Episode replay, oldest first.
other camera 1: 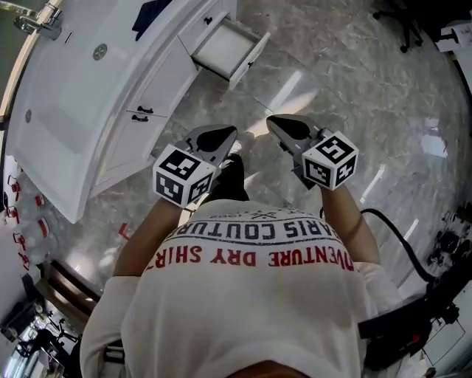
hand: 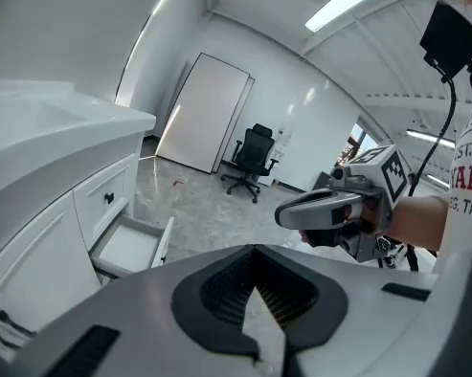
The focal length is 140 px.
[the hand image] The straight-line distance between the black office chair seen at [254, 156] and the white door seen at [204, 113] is 110 centimetres.
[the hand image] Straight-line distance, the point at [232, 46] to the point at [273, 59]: 86 centimetres.
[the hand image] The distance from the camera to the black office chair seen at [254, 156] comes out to 243 centimetres.
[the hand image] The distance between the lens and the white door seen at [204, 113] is 214 centimetres.
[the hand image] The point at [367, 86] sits 195 centimetres from the camera.
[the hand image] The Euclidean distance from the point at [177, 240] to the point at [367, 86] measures 431 centimetres.
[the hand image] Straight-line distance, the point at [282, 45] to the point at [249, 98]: 141 centimetres.
